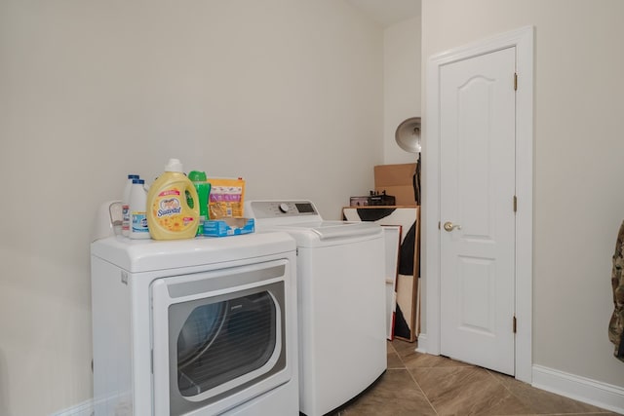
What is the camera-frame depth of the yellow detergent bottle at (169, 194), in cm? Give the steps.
Opposite edges: (171, 158), (176, 240)
Physical span parallel to the image plane ~ 31.0 cm
Span in pixels = sqrt((176 - 171)**2 + (240 - 158)**2) = 82 px
Focal length ~ 330 px
Distance = focal length * physical span / span in pixels = 330 * 31.0 / 82 = 124.8 cm
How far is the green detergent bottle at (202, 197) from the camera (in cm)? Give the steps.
Opposite edges: (191, 170), (202, 233)
Physical span parallel to the image plane ~ 28.7 cm
Span in pixels = sqrt((202 - 191)**2 + (233 - 170)**2) = 64 px
Distance = focal length * physical span / span in pixels = 330 * 28.7 / 64 = 148.0 cm
